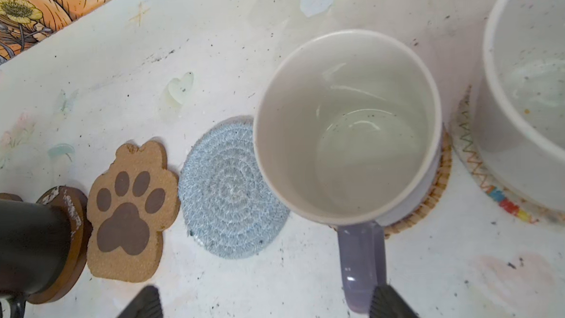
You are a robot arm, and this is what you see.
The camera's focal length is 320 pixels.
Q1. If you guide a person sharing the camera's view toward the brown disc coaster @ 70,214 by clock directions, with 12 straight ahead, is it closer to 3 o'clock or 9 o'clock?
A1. 9 o'clock

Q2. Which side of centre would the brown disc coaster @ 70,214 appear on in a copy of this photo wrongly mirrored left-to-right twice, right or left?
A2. left

